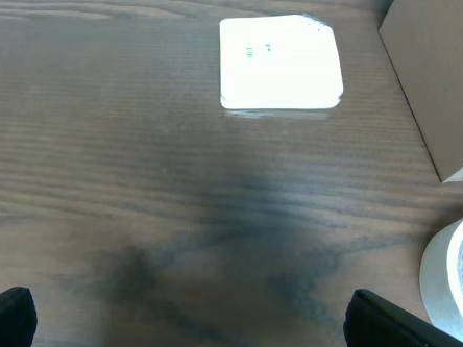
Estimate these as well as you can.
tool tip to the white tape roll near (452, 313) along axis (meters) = 0.044
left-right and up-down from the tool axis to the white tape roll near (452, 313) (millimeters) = right: 124 / down: 48
